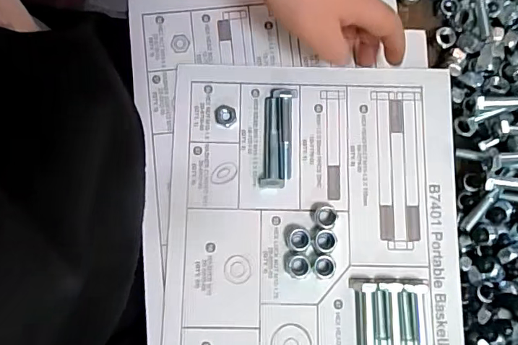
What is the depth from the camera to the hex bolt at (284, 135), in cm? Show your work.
Edges: (283, 88), (290, 178)
Real span across the view ~ 7.1 cm
Span in pixels = sqrt((290 - 283)**2 + (178 - 88)**2) = 90 px
Focal length ~ 470 px
Depth = focal length * real span / span in pixels = 470 * 7.1 / 90 = 37.1 cm
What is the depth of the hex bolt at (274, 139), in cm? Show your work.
Edges: (272, 93), (272, 188)
Real span across the view ~ 7.4 cm
Span in pixels = 188 - 93 = 95 px
Depth = focal length * real span / span in pixels = 470 * 7.4 / 95 = 36.6 cm
